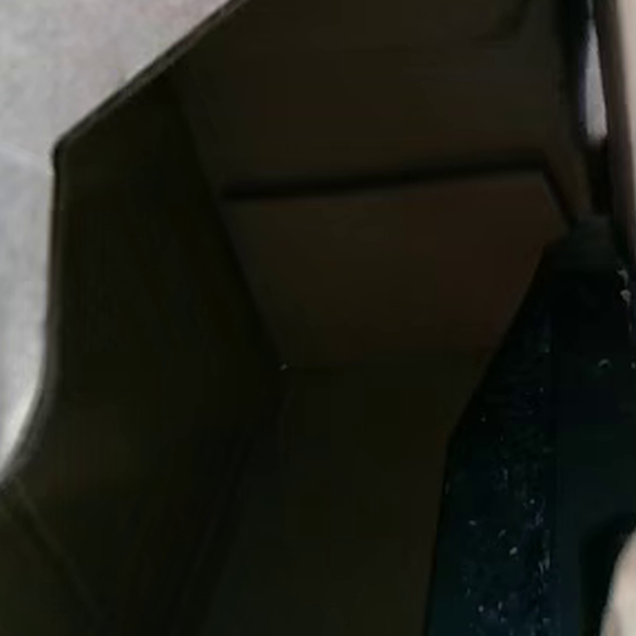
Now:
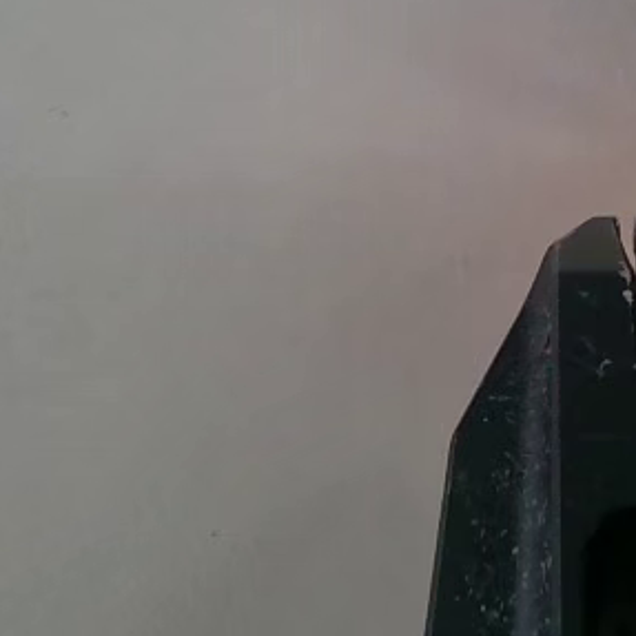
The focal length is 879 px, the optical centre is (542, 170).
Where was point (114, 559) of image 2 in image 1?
out of view
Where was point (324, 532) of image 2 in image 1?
out of view
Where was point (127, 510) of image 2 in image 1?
out of view
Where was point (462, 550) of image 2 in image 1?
on the gripper
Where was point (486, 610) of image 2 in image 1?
on the gripper
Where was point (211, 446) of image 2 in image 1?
out of view
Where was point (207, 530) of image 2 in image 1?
out of view
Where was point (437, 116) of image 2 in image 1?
out of view
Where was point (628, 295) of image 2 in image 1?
on the gripper
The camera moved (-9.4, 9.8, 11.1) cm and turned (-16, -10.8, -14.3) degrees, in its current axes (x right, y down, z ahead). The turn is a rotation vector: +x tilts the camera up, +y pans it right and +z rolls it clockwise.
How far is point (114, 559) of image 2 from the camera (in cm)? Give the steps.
Match in image 1: out of view, so can't triangulate
Depth ≈ 8.8 cm
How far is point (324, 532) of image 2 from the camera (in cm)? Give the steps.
Match in image 1: out of view, so can't triangulate
Depth ≈ 9.5 cm
